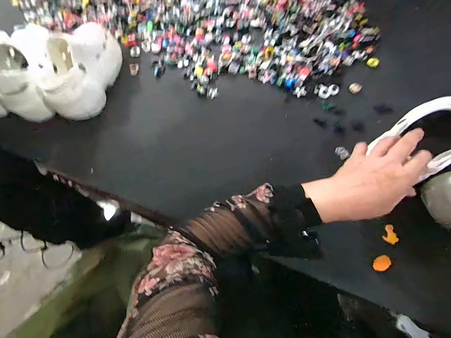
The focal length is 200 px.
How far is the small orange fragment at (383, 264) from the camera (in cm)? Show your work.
Edge pixels: (372, 263), (392, 263)
Real size ≈ 3.2 cm
Size in pixels = 392 − 372 = 20 px
Distance = focal length × real size ÷ size in pixels = 200 × 3.2 ÷ 20 = 32.0 cm
